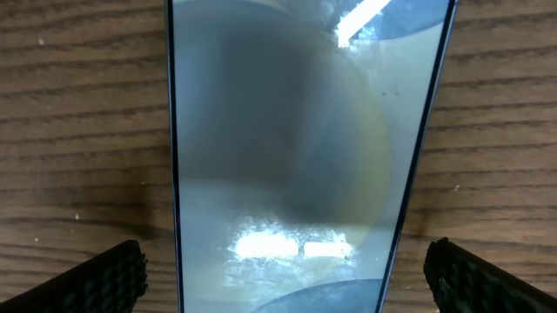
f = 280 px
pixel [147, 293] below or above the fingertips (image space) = below
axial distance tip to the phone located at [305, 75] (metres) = 0.016
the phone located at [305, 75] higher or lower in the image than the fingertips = higher
